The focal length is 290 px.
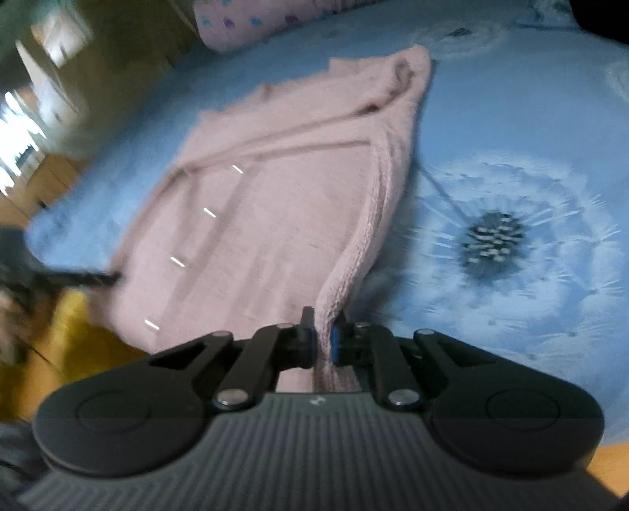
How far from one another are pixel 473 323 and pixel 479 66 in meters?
0.316

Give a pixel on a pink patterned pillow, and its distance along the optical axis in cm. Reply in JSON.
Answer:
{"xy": [256, 19], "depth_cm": 76.4}

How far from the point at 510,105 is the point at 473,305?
0.210m

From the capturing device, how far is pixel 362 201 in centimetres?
22.2

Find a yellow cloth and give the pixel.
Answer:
[79,334]

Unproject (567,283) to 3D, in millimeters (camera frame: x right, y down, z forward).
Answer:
(138, 23, 118)

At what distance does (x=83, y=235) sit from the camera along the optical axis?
2.026ft

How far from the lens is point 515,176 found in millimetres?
178

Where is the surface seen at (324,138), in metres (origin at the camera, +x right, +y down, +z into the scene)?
(0.007, -0.107, 0.294)

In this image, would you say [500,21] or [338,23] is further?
[338,23]

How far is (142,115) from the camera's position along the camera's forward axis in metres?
1.092

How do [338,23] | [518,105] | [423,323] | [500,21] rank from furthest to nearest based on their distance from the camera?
[338,23] → [500,21] → [518,105] → [423,323]

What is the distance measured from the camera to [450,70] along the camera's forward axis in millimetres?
294

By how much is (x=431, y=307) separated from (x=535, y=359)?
0.069 metres

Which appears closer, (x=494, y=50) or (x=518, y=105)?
(x=518, y=105)

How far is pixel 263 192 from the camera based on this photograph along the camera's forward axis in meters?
0.291

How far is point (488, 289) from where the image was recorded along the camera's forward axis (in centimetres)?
14.4

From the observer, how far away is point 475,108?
0.238m

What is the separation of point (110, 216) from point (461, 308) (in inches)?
27.56
